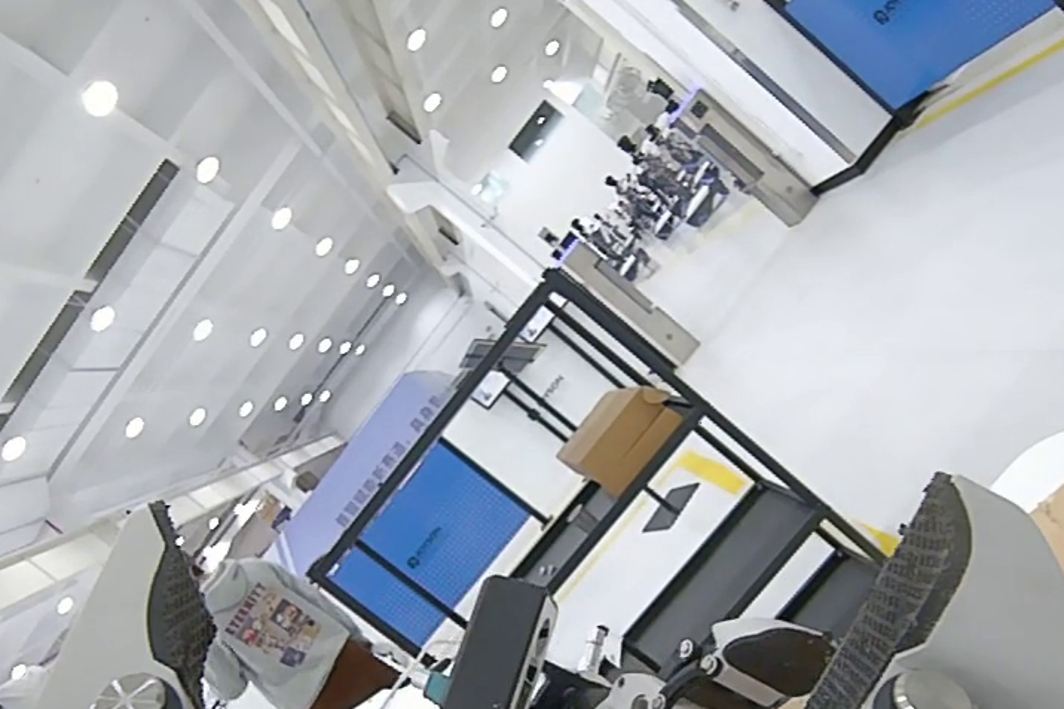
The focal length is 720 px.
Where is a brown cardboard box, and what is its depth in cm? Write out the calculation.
Location: (627, 421)
Endpoints: (587, 477), (658, 389)
Size in the image = √((658 − 587)² + (477 − 389)²) = 113 px
Actual size ≈ 22.6 cm
Distance = focal length × actual size / size in the image = 720 × 22.6 / 113 = 144.0 cm
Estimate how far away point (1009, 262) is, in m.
2.007
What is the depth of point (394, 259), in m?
5.992
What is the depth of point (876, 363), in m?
2.305
